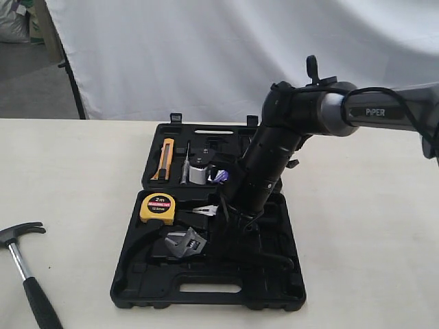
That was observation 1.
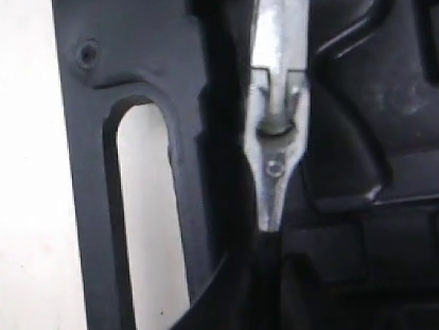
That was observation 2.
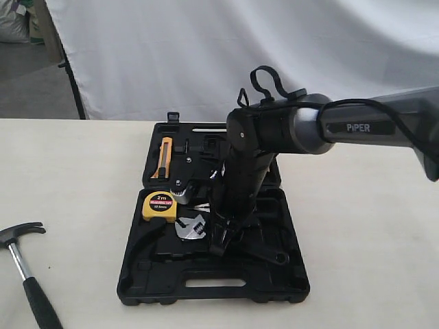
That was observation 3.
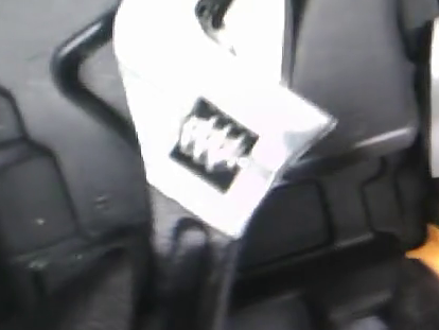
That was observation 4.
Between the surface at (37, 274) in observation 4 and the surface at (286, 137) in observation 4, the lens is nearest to the surface at (286, 137) in observation 4.
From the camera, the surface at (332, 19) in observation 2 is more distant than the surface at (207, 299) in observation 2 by 2 inches.
